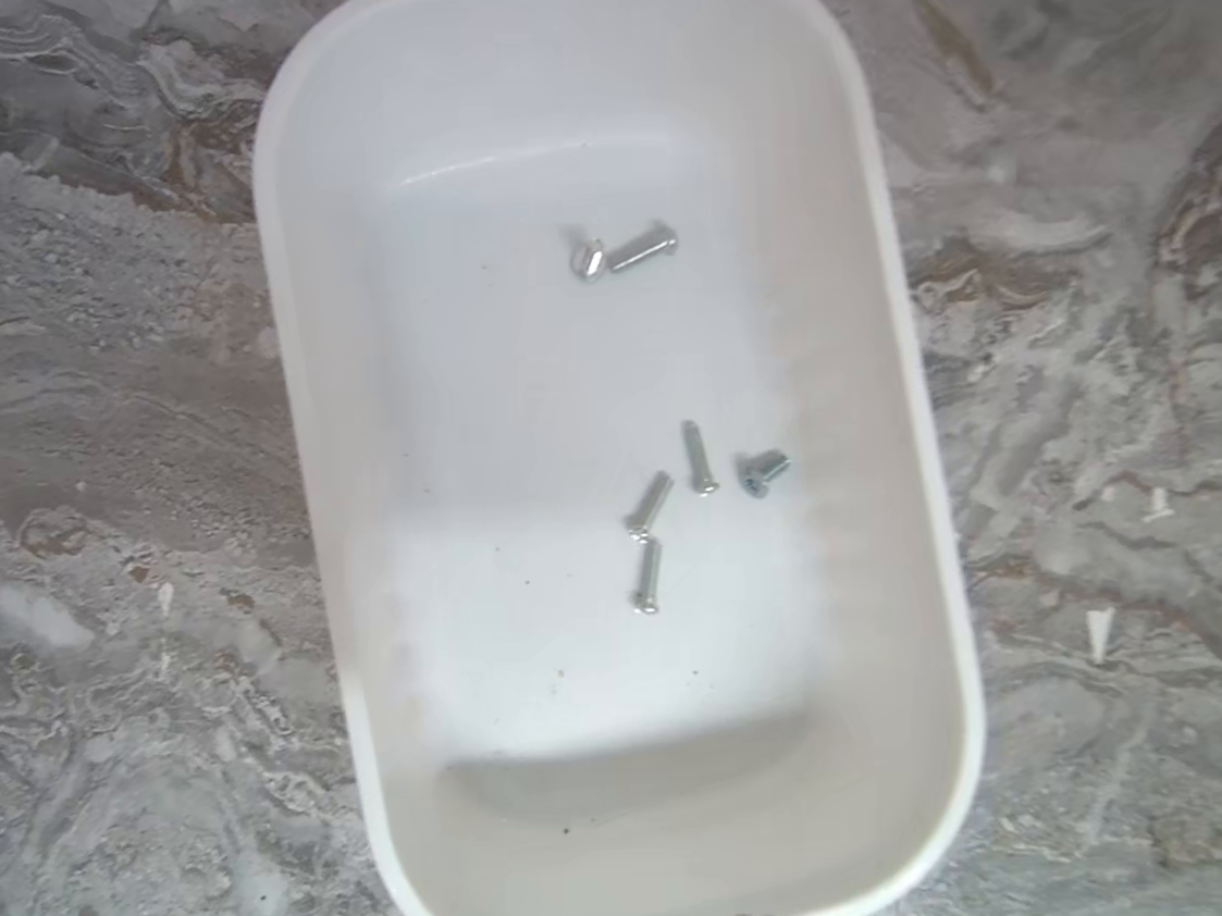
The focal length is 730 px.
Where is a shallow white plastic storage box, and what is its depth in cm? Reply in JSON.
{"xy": [624, 781], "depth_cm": 24.4}
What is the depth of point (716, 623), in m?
0.246
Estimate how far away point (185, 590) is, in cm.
23.9
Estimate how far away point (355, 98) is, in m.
0.202
